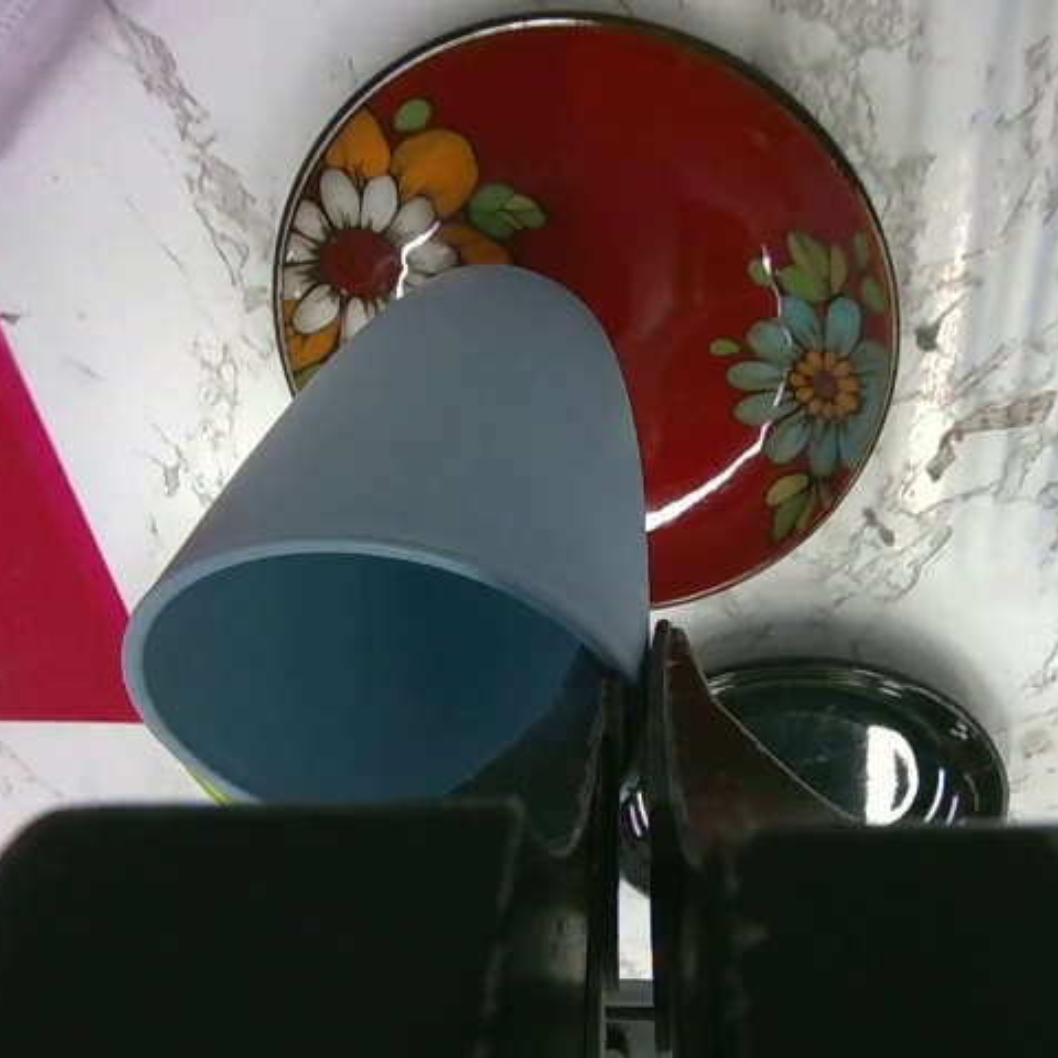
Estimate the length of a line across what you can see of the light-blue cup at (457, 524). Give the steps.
Real size ~ 9.7 cm
Edge pixels: (144, 719), (631, 417)
Apparent size = sqrt((631 - 144)**2 + (719 - 417)**2) = 573 px
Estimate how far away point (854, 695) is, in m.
0.285
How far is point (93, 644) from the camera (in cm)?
31.3
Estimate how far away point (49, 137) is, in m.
0.217
